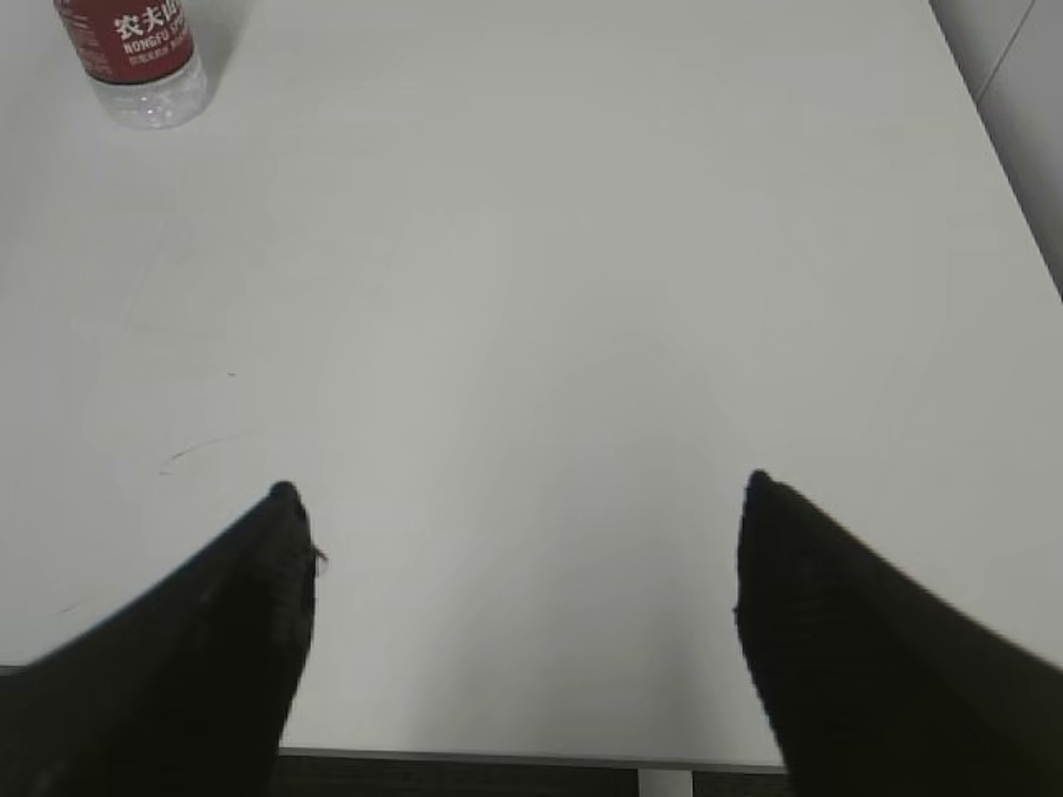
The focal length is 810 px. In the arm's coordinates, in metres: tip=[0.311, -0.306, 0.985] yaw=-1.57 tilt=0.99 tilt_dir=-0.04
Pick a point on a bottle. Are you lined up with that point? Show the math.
Bottle: at (135, 45)
Spot straight below the gripper: (489, 745)
Error right in the picture ≈ -0.191 m
Error up in the picture ≈ 0.339 m
Picture right, in the arm's axes = (cos(yaw), sin(yaw)) = (cos(-1.57), sin(-1.57)) = (0.001, -1.000)
Picture up, in the arm's axes = (-sin(yaw), cos(yaw)) = (1.000, 0.001)
Move = error right · picture right + error up · picture up = -0.191 · (0.001, -1.000) + 0.339 · (1.000, 0.001) = (0.339, 0.191) m
Target = tip + move = (0.311, -0.306) + (0.339, 0.191) = (0.650, -0.115) m
Distance to move = √(0.339² + 0.191²) = 0.389 m
Lined up (within 0.02 m)? 0.389 ≥ 0.02, so no
